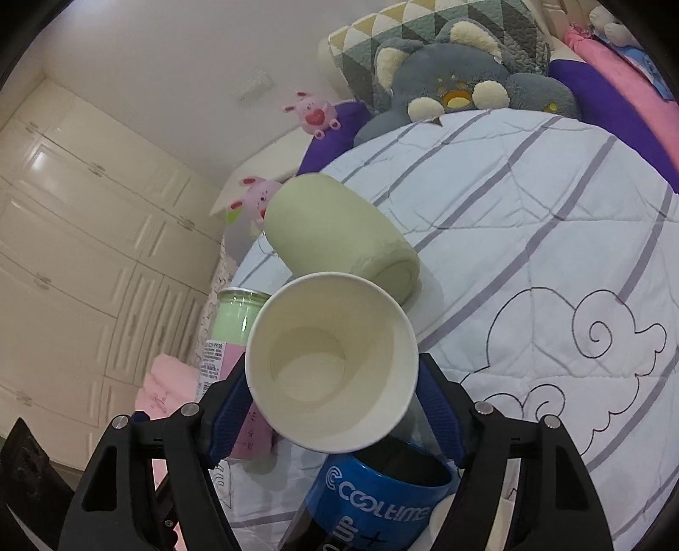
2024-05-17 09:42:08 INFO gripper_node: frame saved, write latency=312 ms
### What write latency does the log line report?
The log line reports a write latency of 312 ms.

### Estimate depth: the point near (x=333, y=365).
12.2 cm

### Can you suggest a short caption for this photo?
A black gripper reaches over cups and cans on a bed with plush toys.

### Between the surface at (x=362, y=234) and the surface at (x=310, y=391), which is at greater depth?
The surface at (x=362, y=234)

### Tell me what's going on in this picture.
A gripper with black and blue fingers is around a pale round container above a striped bed cover, with other containers nearby and soft toys, a pillow and tall cabinets in the background.

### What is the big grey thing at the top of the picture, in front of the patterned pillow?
A plush toy with large ears

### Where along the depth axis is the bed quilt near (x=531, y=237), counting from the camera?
12.3 cm

